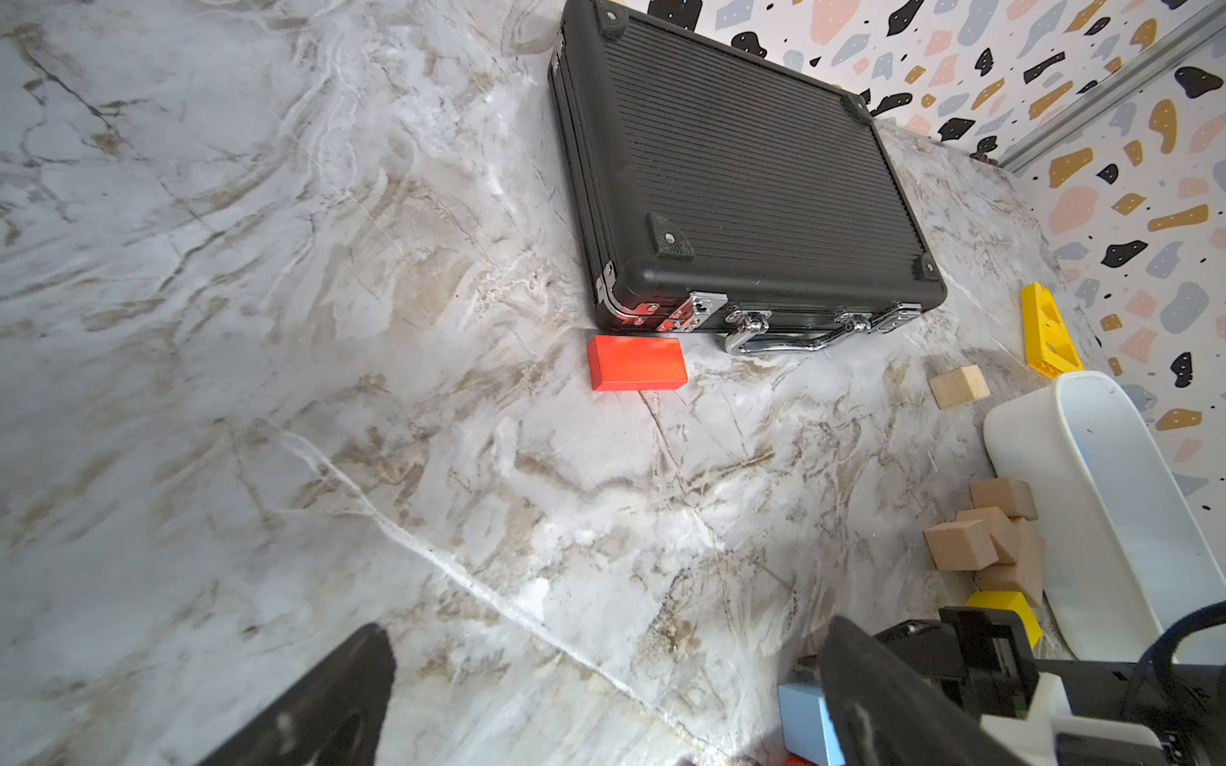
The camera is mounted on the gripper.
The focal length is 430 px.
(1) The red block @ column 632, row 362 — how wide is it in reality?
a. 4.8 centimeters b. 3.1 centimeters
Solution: b
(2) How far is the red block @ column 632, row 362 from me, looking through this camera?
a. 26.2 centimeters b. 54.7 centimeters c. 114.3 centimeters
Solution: a
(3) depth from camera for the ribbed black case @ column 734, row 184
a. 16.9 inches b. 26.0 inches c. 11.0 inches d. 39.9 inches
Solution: c
